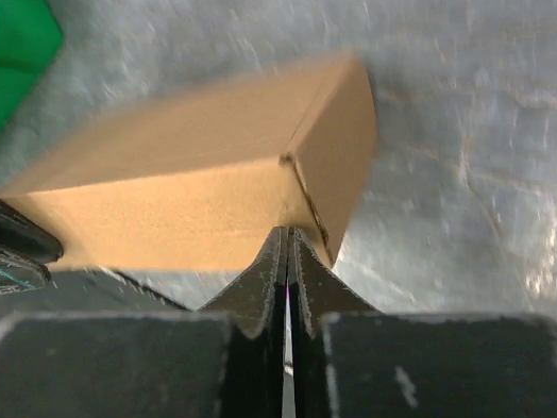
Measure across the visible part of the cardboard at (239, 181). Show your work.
Actual span: about 17.3 cm
Edge pixels: (44, 229), (372, 150)
Apparent span = sqrt((372 - 44)^2 + (229 - 150)^2) = 337 px
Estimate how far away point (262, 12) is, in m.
0.253
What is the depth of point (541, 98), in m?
0.188
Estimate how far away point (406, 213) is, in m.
0.217
